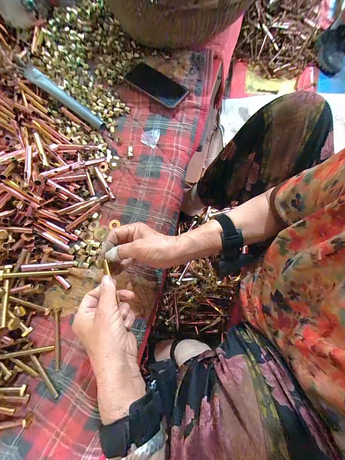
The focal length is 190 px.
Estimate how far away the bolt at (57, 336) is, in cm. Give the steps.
Endpoints: (57, 309), (57, 371)
Physical span ≈ 11.5 cm
Span in the image = 371 - 309 = 62 px
Depth = focal length · physical span / span in the image = 190 · 11.5 / 62 = 35.2 cm
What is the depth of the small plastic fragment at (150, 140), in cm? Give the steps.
Endpoints: (152, 129), (152, 149)
Physical span ≈ 4.8 cm
Span in the image = 149 - 129 = 20 px
Depth = focal length · physical span / span in the image = 190 · 4.8 / 20 = 45.6 cm
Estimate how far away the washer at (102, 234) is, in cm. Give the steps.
Endpoints: (103, 228), (97, 240)
Physical span ≈ 3.0 cm
Span in the image = √((103 - 97)² + (240 - 228)²) = 13 px
Depth = focal length · physical span / span in the image = 190 · 3.0 / 13 = 43.8 cm
